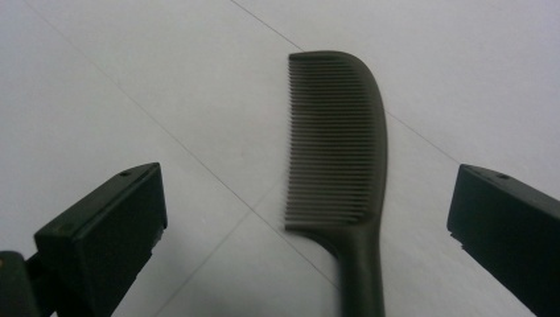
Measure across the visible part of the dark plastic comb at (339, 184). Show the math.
Physical size ≈ 5.0 cm
Edges: (290, 183), (385, 185)
Apparent size = √((385 − 290)² + (185 − 183)²) = 95 px
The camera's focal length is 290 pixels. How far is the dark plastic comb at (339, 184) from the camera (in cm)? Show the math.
Distance = focal length × physical size / apparent size = 290 × 5.0 / 95 = 15.3 cm
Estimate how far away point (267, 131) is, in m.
0.164
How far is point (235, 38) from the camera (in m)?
0.182
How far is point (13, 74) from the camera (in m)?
0.176
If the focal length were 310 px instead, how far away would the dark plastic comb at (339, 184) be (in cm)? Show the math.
Distance = focal length × physical size / apparent size = 310 × 5.0 / 95 = 16.3 cm
